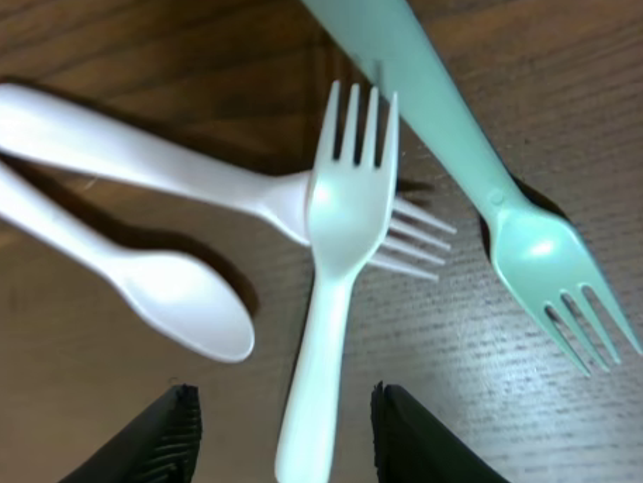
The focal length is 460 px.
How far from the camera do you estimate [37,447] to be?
0.20 metres

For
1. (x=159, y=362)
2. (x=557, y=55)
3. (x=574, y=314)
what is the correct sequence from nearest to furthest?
(x=557, y=55) → (x=574, y=314) → (x=159, y=362)

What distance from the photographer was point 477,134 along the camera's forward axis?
0.13 metres

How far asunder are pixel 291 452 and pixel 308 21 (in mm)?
151

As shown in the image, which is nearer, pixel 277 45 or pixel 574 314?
pixel 277 45

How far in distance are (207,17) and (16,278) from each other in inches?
4.84

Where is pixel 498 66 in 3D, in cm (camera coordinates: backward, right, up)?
(-13.2, 4.9, 4.9)

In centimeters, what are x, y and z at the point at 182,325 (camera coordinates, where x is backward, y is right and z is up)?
(-16.0, -5.0, -3.0)

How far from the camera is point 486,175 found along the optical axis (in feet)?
0.45

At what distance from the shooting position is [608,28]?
12.8 cm

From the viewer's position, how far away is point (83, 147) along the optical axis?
145mm

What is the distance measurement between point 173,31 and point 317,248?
0.259 ft

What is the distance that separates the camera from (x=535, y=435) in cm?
17.2

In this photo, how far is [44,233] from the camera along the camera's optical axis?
0.15m

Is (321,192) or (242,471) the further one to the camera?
(242,471)

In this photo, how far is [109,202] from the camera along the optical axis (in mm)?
154

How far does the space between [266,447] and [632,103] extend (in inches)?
6.72

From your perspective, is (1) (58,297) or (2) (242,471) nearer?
(1) (58,297)

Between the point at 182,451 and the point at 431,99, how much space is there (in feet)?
0.36

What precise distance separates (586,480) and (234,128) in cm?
18.0

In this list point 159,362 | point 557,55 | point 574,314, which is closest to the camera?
point 557,55

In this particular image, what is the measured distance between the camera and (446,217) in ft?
0.48

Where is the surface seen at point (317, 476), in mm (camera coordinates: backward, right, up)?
(-178, -2, -92)
